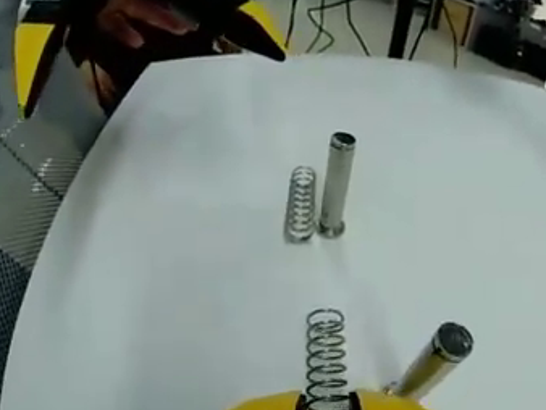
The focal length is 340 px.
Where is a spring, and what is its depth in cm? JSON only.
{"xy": [327, 354], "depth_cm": 13.9}
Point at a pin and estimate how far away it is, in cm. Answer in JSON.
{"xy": [433, 357], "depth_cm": 8.9}
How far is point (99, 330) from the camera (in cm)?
13.3
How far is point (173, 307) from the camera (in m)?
0.147
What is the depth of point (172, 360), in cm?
12.9
